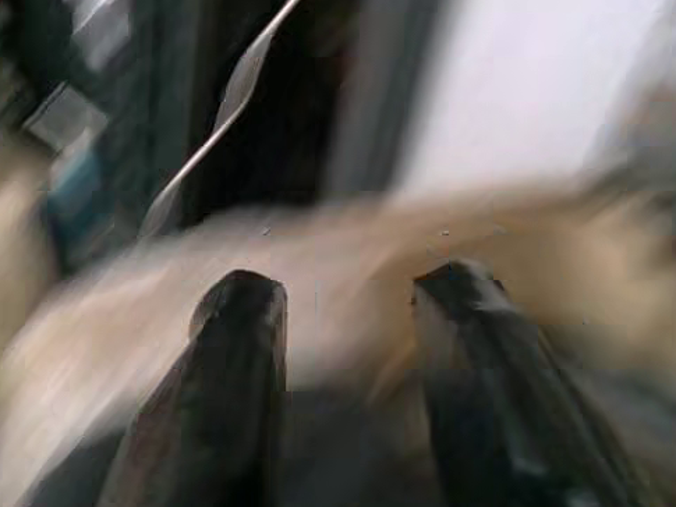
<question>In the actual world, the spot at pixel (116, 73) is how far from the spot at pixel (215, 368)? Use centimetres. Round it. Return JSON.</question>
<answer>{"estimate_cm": 103}</answer>
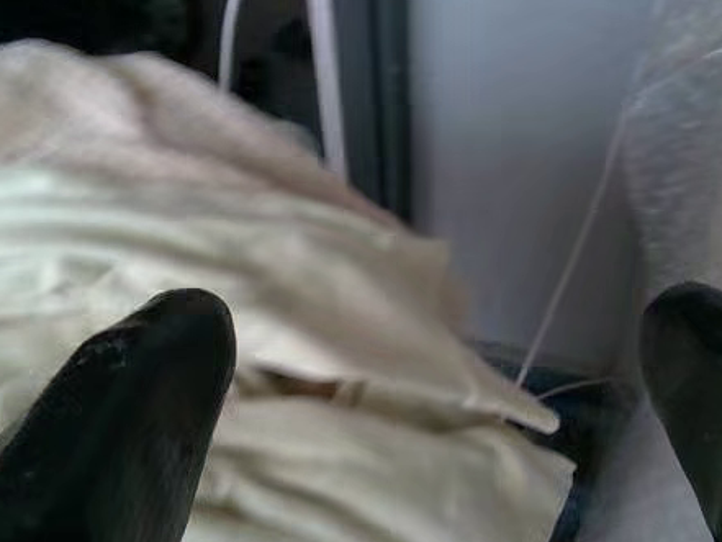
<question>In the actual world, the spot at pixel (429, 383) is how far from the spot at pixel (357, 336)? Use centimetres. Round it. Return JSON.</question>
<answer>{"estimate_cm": 3}</answer>
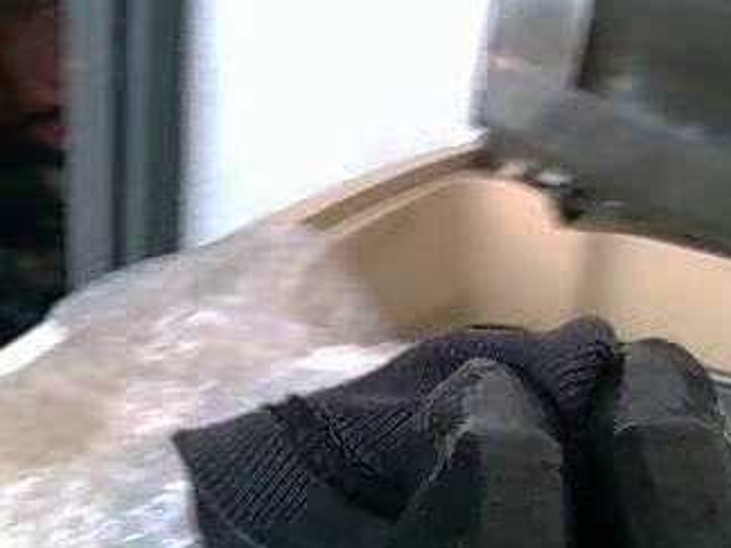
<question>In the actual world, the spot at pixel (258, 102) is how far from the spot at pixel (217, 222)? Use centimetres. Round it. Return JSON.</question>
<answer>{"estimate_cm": 11}</answer>
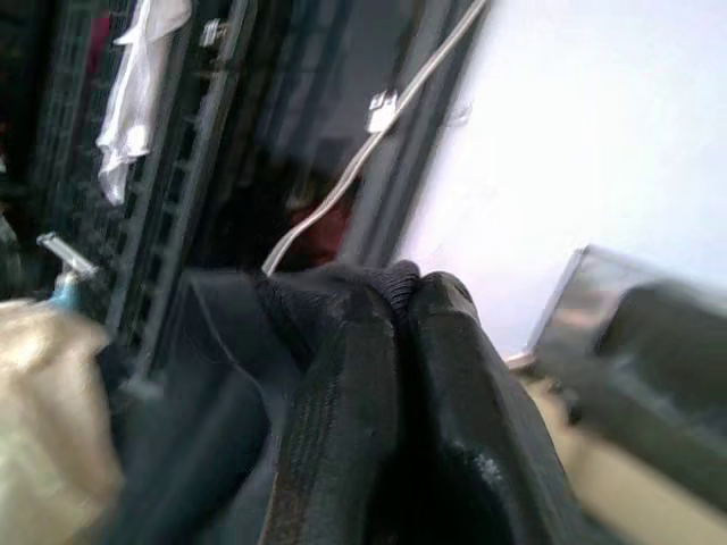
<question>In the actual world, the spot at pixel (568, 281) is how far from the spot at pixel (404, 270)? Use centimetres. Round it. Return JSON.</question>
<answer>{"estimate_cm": 44}</answer>
